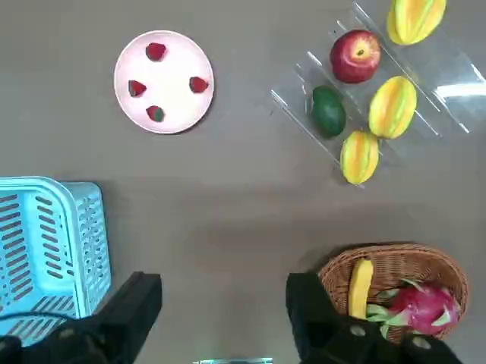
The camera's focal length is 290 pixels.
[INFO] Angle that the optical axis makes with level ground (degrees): 80
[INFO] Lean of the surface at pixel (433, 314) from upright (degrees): 70
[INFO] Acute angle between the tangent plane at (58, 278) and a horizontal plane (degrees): 11
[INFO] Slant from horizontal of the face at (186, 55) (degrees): 10
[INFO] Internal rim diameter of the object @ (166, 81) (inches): 7
